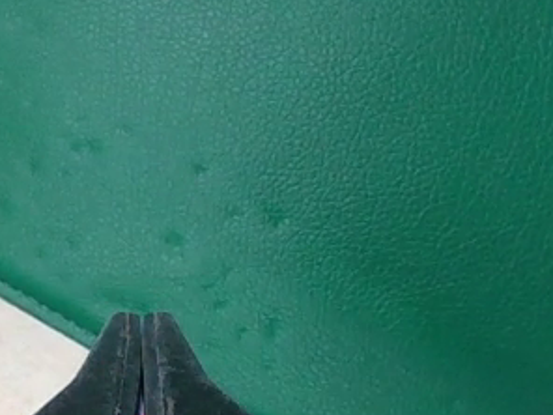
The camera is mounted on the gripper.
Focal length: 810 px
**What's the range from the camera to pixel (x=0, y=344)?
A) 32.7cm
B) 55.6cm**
A

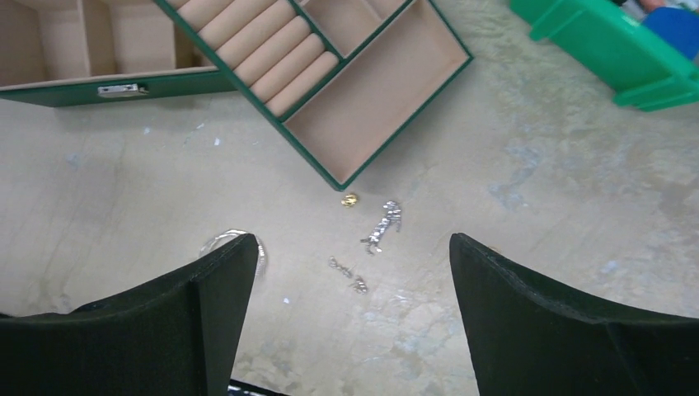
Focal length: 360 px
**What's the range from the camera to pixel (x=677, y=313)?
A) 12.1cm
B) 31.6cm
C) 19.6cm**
B

